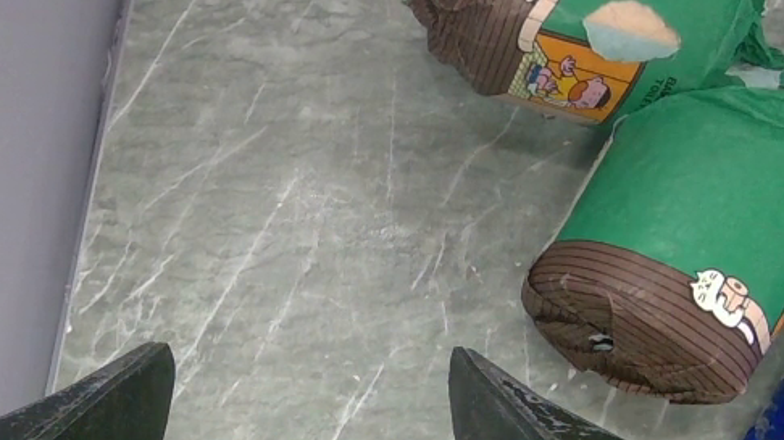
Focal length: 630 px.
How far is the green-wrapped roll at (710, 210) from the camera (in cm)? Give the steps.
Physical span ≈ 15.6 cm
Edge pixels: (608, 377), (783, 91)
Span in pixels = √((783 - 608)² + (377 - 91)²) = 335 px
Depth = focal length · physical span / span in pixels = 630 · 15.6 / 335 = 29.3 cm
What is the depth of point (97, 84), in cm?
41.9
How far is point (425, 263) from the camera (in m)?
0.38
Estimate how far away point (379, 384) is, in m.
0.37
